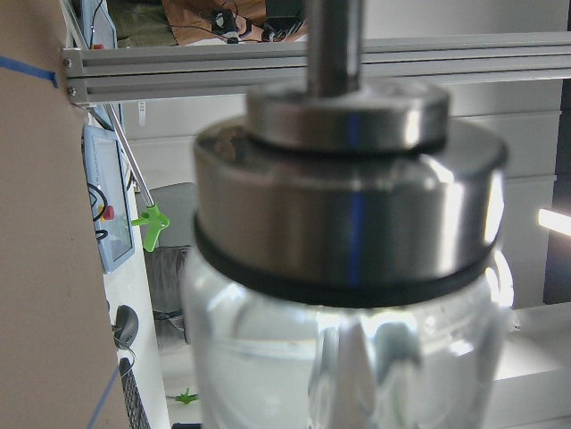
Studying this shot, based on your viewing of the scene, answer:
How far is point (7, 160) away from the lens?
358 millimetres

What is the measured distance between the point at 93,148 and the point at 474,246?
2.498ft

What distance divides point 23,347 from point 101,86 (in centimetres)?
30.4

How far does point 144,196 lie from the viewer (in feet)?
3.299

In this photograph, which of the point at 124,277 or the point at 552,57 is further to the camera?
the point at 124,277

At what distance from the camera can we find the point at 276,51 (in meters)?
0.519

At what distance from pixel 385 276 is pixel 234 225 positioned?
0.212 feet

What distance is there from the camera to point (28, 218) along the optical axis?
386 millimetres

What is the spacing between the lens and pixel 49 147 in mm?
443

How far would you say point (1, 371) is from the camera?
32.3 centimetres

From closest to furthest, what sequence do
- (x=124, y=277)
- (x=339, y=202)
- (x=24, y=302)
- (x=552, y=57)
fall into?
(x=339, y=202) → (x=24, y=302) → (x=552, y=57) → (x=124, y=277)

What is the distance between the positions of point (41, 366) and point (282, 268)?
1.116ft

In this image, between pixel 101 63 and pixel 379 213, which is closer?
pixel 379 213

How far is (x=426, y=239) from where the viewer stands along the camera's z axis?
16.9 cm

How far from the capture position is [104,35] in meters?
0.956

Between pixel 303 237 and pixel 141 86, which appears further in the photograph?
pixel 141 86

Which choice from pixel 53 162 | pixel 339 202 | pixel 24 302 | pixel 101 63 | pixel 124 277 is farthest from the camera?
pixel 124 277

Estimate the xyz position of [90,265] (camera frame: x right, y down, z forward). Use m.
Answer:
(-0.252, 0.068, 0.531)

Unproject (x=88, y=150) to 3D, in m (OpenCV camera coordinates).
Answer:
(-0.373, -0.118, 0.777)

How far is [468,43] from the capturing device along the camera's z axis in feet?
1.842

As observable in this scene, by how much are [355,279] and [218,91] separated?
41.7cm

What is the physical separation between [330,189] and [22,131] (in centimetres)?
36.3

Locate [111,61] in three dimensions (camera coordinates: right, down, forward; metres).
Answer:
(-0.210, -0.182, 0.493)
